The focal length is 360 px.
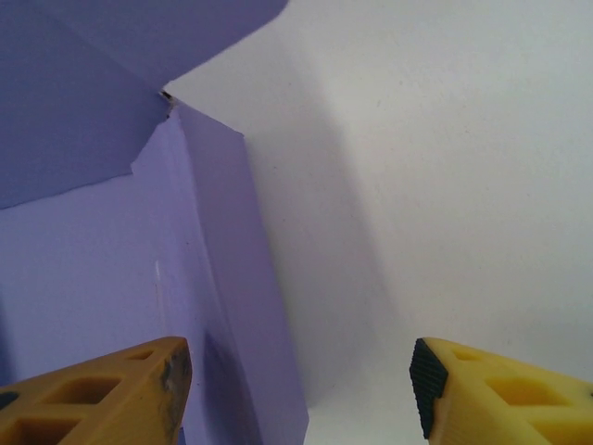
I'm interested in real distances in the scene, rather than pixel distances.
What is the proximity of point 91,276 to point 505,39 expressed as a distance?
17.0 cm

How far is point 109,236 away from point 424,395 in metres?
0.124

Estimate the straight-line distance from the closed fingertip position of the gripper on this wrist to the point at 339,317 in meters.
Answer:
0.034

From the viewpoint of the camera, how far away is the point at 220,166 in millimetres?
104

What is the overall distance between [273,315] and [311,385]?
3.2cm

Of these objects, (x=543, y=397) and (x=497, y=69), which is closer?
(x=543, y=397)

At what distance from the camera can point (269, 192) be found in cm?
12.8

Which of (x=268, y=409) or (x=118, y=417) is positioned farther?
(x=268, y=409)

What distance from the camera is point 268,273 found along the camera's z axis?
12.2 cm

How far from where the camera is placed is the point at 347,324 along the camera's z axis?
125 mm

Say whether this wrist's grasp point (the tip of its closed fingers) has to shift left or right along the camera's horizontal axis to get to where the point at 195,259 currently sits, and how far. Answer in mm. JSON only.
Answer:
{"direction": "left", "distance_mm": 27}

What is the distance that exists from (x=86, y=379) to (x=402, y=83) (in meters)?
0.118

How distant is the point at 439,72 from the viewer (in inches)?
4.55

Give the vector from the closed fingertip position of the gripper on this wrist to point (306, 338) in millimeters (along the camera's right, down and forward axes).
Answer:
(2, 6, 34)

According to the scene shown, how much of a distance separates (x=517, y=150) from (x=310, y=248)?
73 mm

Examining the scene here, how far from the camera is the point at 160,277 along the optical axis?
0.137 metres

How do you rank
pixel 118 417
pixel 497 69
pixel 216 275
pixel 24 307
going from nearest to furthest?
pixel 118 417 → pixel 216 275 → pixel 497 69 → pixel 24 307

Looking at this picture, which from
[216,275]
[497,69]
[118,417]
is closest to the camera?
[118,417]

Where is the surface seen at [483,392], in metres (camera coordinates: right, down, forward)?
(0.033, 0.031, 0.065)

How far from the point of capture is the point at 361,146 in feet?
0.398

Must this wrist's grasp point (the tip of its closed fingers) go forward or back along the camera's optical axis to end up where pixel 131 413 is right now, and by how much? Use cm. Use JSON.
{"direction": "back", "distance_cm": 2.8}

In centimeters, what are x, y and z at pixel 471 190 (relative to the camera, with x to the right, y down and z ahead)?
(5.5, -1.0, 11.5)

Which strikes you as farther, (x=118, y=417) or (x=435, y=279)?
(x=435, y=279)

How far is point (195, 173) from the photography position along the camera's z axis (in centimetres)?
8.9

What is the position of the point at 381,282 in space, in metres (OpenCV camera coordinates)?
(0.028, 0.020, 0.122)

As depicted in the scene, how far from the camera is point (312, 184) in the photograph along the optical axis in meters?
0.125
